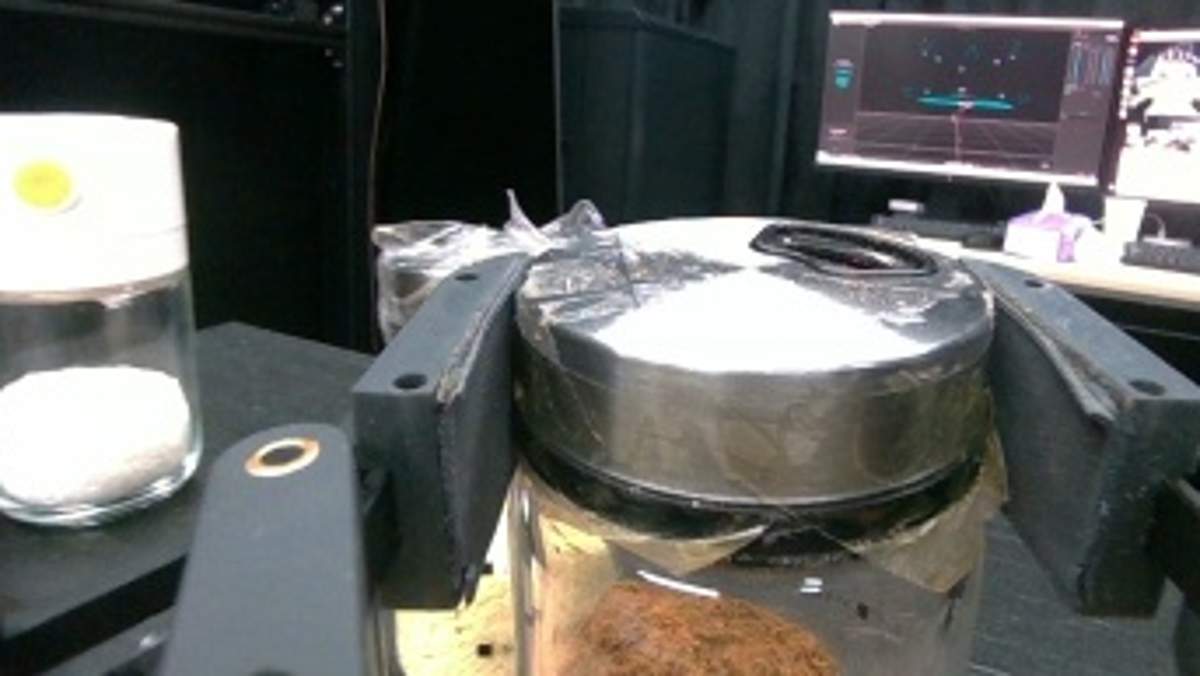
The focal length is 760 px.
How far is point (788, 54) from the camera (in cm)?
206.3
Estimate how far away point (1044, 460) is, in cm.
7.7
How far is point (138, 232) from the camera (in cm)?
23.4
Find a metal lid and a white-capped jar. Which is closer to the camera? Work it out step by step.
Metal lid: pixel (753, 352), depth ~ 6.9 cm
White-capped jar: pixel (61, 180), depth ~ 21.6 cm
Compare the depths: 6.9 < 21.6
Answer: metal lid
